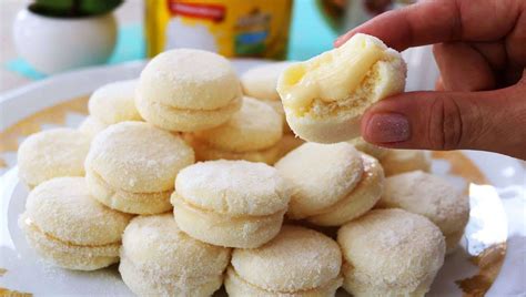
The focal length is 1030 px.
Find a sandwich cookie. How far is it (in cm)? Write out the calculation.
Location: (340, 88)
Edge pixels: (286, 120), (398, 53)
Apparent size = sqrt((398 - 286)^2 + (120 - 53)^2) = 131 px
Physical size: about 3.9 cm
Distance from the camera = focal length * physical size / apparent size = 1030 * 3.9 / 131 = 30.7 cm
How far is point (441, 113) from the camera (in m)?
0.304
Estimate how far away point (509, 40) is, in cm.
39.4
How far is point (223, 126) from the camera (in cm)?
37.7
